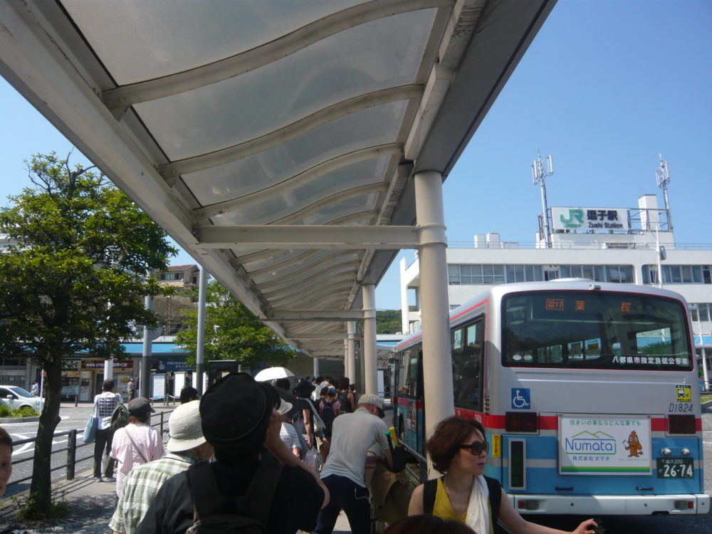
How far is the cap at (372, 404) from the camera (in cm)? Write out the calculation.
Endpoints: (357, 401), (384, 413)
Physical size ≈ 22.3 cm
Size in pixels = √((384 - 357)² + (413 - 401)²) = 30 px
Focal length ≈ 580 px
Distance = focal length · physical size / size in pixels = 580 · 22.3 / 30 = 431.1 cm
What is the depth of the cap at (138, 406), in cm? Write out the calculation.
Endpoints: (127, 407), (151, 405)
Physical size ≈ 20.4 cm
Size in pixels = √((151 - 127)² + (407 - 405)²) = 24 px
Distance = focal length · physical size / size in pixels = 580 · 20.4 / 24 = 493.0 cm
